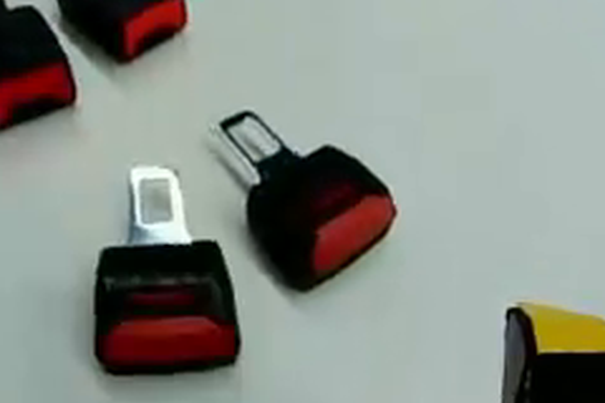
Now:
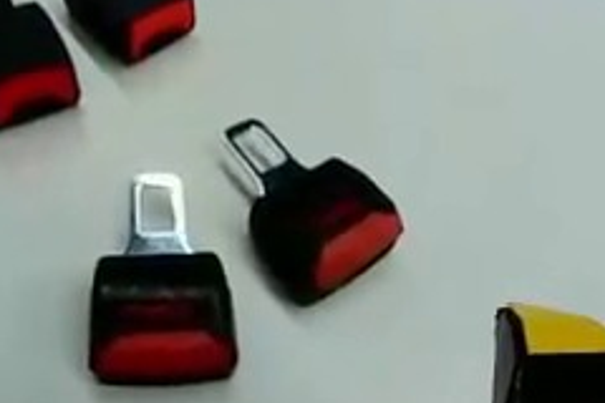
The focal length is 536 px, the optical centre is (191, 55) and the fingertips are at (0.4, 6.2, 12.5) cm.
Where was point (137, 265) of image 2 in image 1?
[138, 255]
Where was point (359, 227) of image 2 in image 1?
[353, 212]
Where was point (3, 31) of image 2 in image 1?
out of view
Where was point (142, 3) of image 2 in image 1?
[135, 3]
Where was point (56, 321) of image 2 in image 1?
[61, 312]
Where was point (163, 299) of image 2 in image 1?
[165, 287]
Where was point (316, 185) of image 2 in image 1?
[310, 172]
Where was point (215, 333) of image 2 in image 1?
[217, 320]
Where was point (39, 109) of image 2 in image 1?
[36, 109]
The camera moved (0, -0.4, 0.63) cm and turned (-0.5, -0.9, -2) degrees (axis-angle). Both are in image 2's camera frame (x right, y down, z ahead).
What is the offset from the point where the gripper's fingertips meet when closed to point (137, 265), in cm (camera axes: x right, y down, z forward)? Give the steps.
In image 1: (138, 255)
Lens distortion: too large to triangulate
Depth ≈ 19.1 cm
Right of the camera ≈ -2.0 cm
Down from the camera ≈ 7.9 cm
Offset = (right, down, depth) - fingertips = (-2.0, 7.9, 19.1) - (0.4, 6.2, 12.5) = (-2.4, 1.7, 6.6) cm
Would the fingertips close on that exact spot? no
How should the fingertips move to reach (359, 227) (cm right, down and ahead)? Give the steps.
In image 1: (353, 212)
Lens distortion: too large to triangulate
Depth ≈ 19.9 cm
Right of the camera ≈ 6.7 cm
Down from the camera ≈ 6.9 cm
Offset = (right, down, depth) - fingertips = (6.7, 6.9, 19.9) - (0.4, 6.2, 12.5) = (6.3, 0.7, 7.4) cm
Would the fingertips close on that exact spot? no
